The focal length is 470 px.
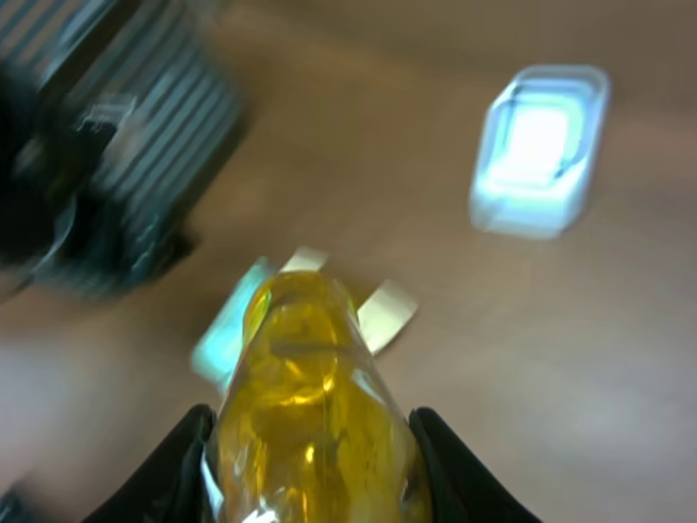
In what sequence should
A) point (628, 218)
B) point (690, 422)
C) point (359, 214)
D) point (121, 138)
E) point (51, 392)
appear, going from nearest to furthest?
point (121, 138) < point (690, 422) < point (628, 218) < point (359, 214) < point (51, 392)

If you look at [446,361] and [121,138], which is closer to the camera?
[121,138]

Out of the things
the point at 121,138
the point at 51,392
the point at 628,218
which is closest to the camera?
the point at 121,138

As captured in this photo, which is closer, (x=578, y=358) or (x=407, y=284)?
(x=578, y=358)

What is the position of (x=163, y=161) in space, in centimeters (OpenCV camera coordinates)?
(-23.2, -12.5, 57.8)

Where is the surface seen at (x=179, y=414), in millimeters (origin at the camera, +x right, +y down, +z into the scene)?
(-201, 182, 549)

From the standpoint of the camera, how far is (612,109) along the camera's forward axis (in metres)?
0.51

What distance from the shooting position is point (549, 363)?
437mm

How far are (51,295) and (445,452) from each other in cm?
79.3

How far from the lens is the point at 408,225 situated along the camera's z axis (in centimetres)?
54.1

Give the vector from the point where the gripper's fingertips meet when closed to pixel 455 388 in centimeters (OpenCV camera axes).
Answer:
(10.6, 8.7, 36.1)

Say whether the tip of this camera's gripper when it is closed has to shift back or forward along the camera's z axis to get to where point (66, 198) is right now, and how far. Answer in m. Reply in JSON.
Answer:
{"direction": "forward", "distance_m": 0.221}

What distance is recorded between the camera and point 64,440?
593mm

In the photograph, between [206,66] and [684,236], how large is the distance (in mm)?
558

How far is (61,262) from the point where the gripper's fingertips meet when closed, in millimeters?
310

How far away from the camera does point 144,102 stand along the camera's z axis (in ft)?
1.75

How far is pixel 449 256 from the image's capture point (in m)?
0.51

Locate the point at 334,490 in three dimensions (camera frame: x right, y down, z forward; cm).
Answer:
(-0.2, 3.3, 6.8)

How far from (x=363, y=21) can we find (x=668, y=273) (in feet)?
1.72

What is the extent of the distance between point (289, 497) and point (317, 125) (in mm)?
624

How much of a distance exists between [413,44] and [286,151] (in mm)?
227

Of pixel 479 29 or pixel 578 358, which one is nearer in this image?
pixel 578 358

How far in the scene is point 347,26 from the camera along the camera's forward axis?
27.79 inches

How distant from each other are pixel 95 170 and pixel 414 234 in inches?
12.94

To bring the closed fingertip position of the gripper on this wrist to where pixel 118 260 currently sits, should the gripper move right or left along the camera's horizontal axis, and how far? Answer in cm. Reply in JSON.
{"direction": "left", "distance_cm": 16.9}

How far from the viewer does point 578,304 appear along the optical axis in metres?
0.45

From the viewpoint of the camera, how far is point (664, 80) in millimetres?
494
